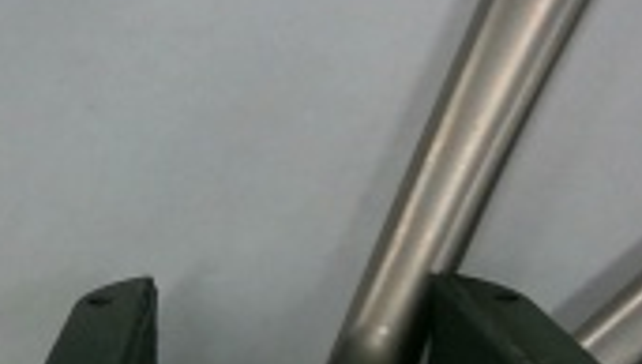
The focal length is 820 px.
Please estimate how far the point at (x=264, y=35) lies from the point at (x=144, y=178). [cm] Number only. 2.6
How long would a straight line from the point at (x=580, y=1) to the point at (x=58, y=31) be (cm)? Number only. 7.2
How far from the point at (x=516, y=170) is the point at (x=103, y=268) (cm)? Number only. 5.9
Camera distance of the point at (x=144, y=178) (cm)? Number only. 11.3
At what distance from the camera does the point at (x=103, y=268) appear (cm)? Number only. 11.1
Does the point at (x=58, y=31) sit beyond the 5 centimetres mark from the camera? yes
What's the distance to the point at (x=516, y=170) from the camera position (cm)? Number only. 11.7
